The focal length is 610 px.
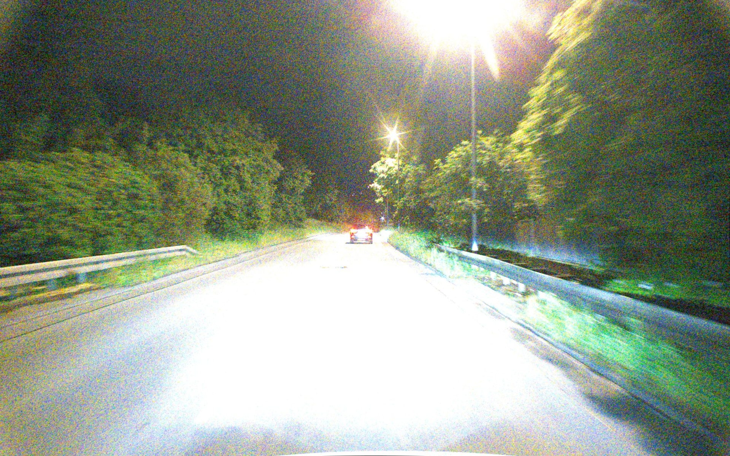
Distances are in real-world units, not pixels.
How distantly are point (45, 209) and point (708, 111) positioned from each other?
424 inches

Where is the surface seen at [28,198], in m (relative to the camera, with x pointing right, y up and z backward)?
(-6.18, 0.44, -11.09)

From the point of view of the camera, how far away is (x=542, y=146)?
24.9 ft

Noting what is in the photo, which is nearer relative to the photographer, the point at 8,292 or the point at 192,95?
the point at 8,292

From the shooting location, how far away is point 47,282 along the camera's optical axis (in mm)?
12205

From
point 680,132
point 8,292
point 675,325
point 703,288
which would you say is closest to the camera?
point 680,132

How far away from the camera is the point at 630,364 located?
20.0 ft

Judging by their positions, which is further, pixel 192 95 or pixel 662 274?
pixel 192 95

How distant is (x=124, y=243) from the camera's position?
14541 mm

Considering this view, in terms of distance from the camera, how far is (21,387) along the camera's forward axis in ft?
18.7

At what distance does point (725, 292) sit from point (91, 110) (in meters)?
21.6

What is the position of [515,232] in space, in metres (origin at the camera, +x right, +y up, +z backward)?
(3.95, -0.22, -16.74)

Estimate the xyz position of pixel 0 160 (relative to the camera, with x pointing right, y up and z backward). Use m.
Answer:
(-8.05, 1.32, -13.35)

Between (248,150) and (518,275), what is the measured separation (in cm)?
2201

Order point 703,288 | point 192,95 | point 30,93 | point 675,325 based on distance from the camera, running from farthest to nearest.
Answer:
point 192,95 > point 30,93 > point 703,288 > point 675,325

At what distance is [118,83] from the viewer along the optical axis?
6644 centimetres

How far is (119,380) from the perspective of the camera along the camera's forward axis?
5913 millimetres

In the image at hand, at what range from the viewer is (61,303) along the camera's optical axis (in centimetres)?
1069

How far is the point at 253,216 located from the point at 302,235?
24.2 meters

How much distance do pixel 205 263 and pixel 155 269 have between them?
17.5 ft

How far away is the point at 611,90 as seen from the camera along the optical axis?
6.68 m

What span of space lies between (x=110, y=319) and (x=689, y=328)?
7.93 meters

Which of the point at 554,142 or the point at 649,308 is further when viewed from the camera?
the point at 554,142
